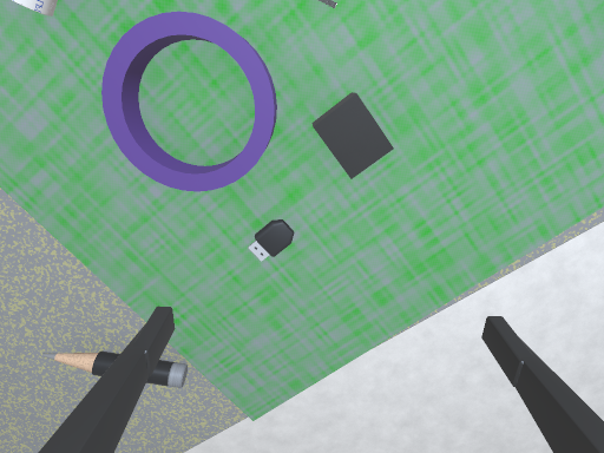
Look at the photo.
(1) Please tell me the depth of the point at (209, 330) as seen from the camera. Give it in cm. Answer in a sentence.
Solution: Seen from the camera, the point at (209, 330) lies at a depth of 30.0 cm.
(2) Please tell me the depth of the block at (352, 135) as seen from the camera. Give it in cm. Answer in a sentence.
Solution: Seen from the camera, the block at (352, 135) lies at a depth of 22.2 cm.
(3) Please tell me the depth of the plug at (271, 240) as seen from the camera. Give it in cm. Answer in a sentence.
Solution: Seen from the camera, the plug at (271, 240) lies at a depth of 26.3 cm.
